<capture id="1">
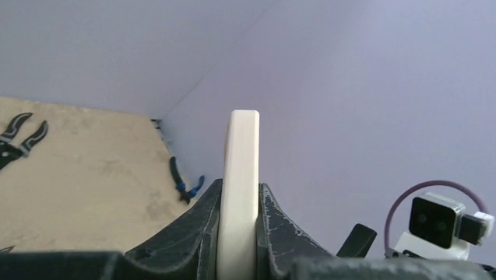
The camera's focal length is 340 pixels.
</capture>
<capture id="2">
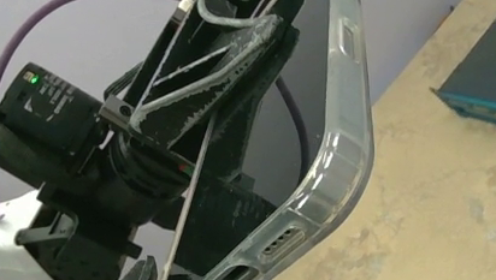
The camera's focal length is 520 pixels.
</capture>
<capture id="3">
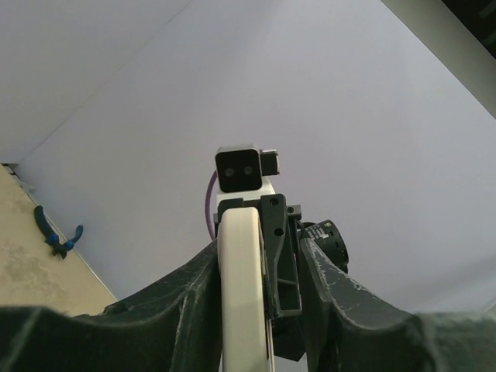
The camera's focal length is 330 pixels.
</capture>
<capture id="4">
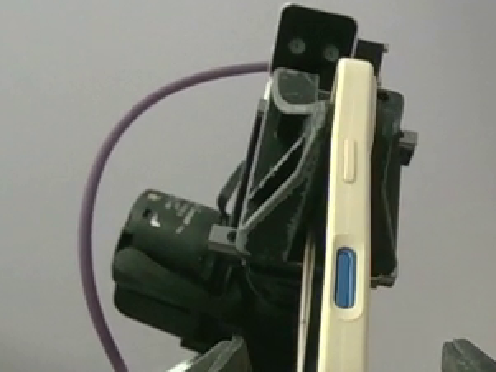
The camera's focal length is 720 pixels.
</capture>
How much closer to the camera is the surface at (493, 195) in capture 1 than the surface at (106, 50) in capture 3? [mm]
164 mm.
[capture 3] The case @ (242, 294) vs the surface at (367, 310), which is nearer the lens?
The surface at (367, 310).
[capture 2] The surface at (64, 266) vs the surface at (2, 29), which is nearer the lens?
The surface at (64, 266).
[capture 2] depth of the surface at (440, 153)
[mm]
~615 mm.
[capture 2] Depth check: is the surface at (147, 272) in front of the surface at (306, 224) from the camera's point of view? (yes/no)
No.
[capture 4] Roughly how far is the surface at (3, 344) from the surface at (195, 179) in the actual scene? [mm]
~259 mm.
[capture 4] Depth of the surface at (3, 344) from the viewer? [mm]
~781 mm.
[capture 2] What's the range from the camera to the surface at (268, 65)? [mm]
~183 mm.
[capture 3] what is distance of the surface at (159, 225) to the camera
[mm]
~840 mm.
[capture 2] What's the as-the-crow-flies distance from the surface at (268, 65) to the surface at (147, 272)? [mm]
~89 mm.
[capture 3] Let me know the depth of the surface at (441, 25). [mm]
~2436 mm.
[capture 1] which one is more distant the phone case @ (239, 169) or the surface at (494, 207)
The surface at (494, 207).
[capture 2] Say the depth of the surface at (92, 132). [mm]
~299 mm.
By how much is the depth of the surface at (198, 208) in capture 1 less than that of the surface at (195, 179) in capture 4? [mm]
656 mm.
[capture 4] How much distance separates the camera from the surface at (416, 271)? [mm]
~776 mm.
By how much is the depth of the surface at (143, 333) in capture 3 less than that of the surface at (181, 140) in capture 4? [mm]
704 mm.
